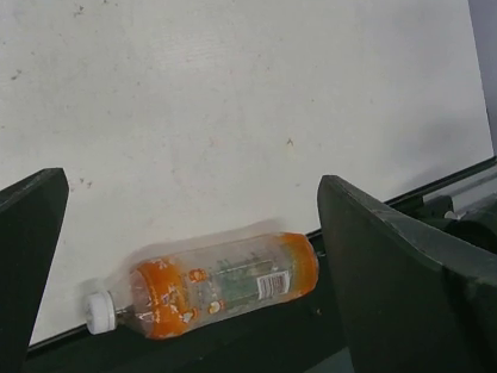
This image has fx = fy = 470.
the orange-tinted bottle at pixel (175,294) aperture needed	6.2 cm
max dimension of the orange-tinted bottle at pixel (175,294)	21.7 cm
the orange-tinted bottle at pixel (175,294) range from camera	37.9 cm
